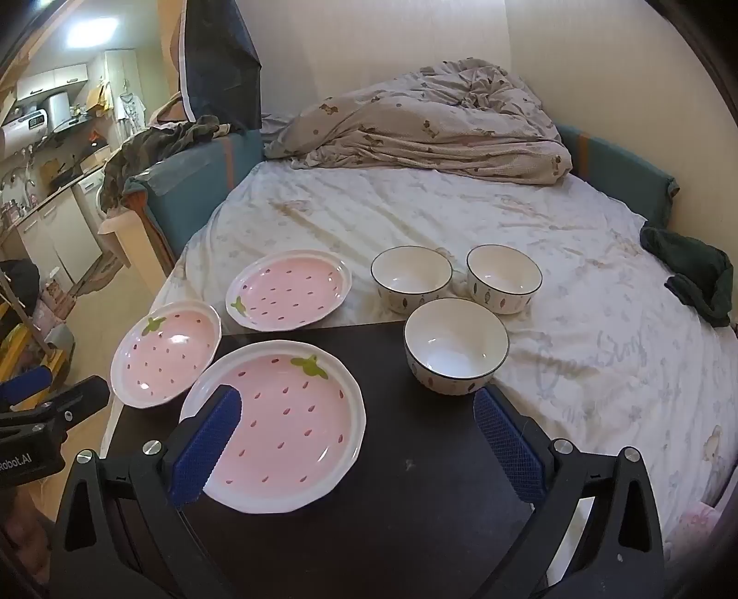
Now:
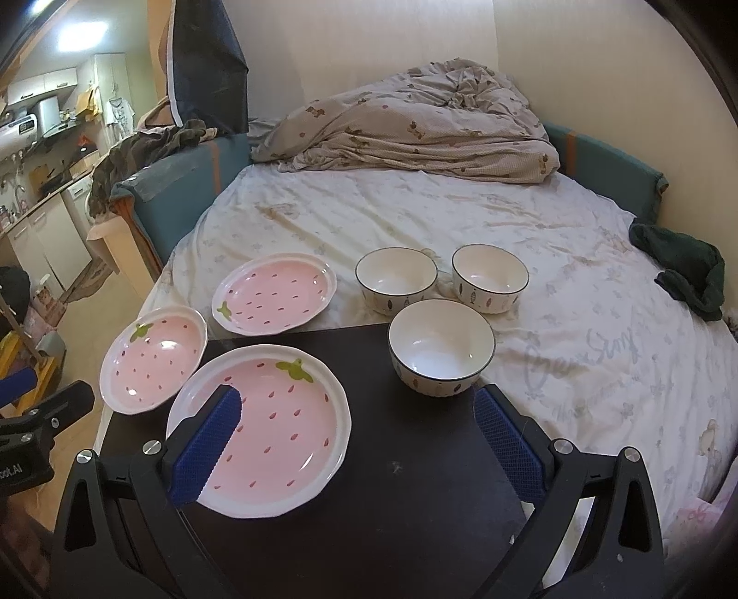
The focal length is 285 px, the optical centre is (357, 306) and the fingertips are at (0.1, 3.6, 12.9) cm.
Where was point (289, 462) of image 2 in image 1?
[303, 458]
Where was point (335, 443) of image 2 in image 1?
[349, 440]
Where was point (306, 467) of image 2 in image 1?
[320, 463]
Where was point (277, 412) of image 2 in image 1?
[291, 407]
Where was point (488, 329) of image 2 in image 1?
[502, 329]
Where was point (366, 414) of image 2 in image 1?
[382, 411]
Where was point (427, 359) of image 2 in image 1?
[442, 357]
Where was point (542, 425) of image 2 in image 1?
[547, 426]
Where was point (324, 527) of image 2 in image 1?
[335, 523]
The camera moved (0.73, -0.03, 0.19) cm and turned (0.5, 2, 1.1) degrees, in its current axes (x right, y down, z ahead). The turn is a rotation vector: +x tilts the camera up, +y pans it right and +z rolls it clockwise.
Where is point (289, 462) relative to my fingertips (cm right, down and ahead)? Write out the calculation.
In image 1: (303, 458)
Lens distortion: too large to triangulate
Estimated depth ≈ 23.6 cm
Right of the camera ≈ -6.4 cm
Down from the camera ≈ 14.8 cm
Offset = (right, down, depth) - fingertips = (-6.4, 14.8, 23.6) - (0.1, 3.6, 12.9) = (-6.5, 11.2, 10.7) cm
Between the fingers? no
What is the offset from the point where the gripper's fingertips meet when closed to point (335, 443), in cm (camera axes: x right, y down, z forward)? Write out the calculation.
In image 1: (349, 440)
Lens distortion: small
Without the rotation = (349, 440) rotated by (-0.5, -2, -1.1) degrees = (342, 443)
Disparity in x = 342 - 335 = 7 px, too small to triangulate
Estimated depth ≈ 23.3 cm
Right of the camera ≈ -2.0 cm
Down from the camera ≈ 12.3 cm
Offset = (right, down, depth) - fingertips = (-2.0, 12.3, 23.3) - (0.1, 3.6, 12.9) = (-2.1, 8.7, 10.4) cm
Between the fingers? no
